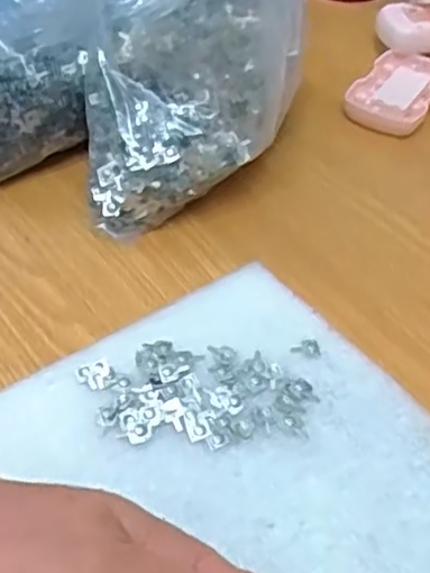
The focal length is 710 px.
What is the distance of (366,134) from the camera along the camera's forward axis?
494mm

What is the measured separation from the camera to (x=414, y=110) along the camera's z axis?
496 millimetres

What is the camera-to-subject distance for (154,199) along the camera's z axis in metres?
0.400

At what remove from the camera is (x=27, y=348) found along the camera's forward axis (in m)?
0.356

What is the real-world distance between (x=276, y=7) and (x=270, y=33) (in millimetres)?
16

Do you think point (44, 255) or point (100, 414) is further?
point (44, 255)

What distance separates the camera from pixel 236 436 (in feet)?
1.045

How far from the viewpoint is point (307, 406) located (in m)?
0.331

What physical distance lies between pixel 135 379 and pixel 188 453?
44 mm

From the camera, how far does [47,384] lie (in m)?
0.331

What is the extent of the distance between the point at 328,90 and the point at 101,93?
0.687 ft

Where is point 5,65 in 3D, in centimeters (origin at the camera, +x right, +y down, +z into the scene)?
(-12.2, -12.8, 39.8)

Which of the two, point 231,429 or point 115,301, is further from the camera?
point 115,301

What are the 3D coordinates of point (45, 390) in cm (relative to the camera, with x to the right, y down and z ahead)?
(-7.8, 4.7, 32.8)

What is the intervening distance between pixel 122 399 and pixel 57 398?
0.098 feet

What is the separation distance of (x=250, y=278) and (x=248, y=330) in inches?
1.47

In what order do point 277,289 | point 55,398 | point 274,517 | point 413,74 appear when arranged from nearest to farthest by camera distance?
point 274,517, point 55,398, point 277,289, point 413,74

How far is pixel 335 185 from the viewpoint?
448mm

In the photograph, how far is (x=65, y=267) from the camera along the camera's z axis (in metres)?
0.395

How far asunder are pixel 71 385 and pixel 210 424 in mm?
67

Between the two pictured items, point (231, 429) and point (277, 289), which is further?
point (277, 289)

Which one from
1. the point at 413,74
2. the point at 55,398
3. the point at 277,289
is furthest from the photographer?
the point at 413,74

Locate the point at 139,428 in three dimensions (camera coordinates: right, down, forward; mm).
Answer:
(-33, 62, 317)
